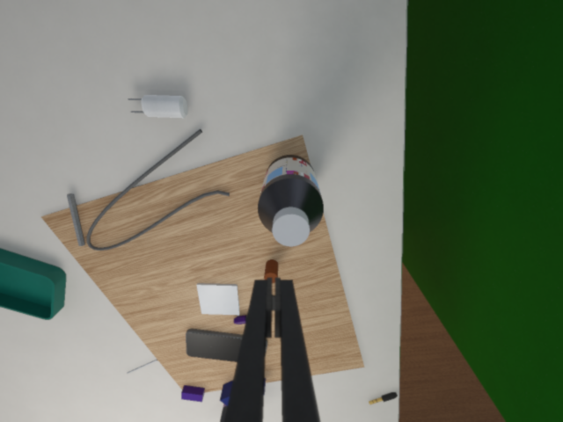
1. Is the gap between the camera and the plug near <163, 105> smaller than 10 cm? Yes or no?
No
2. What's the depth of the tile near <218, 298> in this frame, in centimeters?
40.2 cm
3. Need the farther of the bottle near <290, 200> and the cap near <271, 270> from the camera.
The cap
